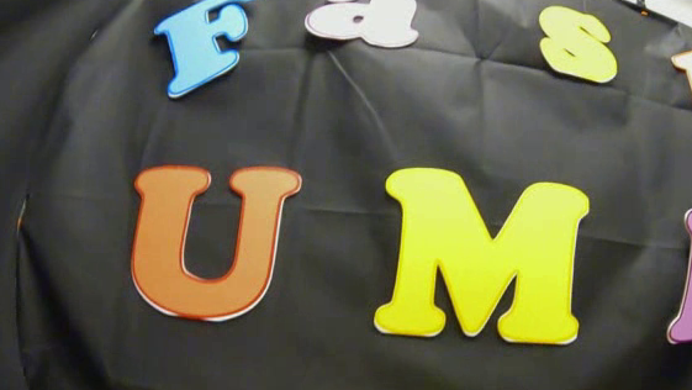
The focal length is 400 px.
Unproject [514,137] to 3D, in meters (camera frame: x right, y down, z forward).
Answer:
(0.271, -0.121, 0.608)

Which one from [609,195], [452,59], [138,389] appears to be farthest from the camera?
[452,59]

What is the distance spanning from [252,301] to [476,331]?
340 mm

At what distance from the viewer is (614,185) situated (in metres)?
0.580

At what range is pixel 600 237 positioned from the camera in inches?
21.77

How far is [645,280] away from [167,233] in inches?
32.31

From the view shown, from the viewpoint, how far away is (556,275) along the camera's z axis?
0.540 metres

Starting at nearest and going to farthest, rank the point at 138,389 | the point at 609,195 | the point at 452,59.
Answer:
the point at 138,389 → the point at 609,195 → the point at 452,59

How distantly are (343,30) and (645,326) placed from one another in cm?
82.2

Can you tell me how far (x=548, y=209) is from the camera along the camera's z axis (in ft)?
1.860

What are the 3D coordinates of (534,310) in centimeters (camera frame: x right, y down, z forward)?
(29.0, 18.6, 52.8)

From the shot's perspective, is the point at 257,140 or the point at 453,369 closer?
the point at 453,369

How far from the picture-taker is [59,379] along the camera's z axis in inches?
19.77

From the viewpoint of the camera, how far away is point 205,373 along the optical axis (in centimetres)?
51.7

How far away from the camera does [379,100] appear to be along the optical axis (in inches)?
25.48

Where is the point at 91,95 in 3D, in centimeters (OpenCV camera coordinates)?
(-48.6, -26.0, 64.2)

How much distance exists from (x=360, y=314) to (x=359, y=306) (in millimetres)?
12

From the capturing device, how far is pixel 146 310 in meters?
0.549

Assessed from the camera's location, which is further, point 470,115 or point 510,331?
point 470,115

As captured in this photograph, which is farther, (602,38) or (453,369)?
(602,38)

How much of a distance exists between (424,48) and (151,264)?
632 millimetres

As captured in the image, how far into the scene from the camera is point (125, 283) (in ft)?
1.854

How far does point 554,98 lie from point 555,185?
0.203 meters
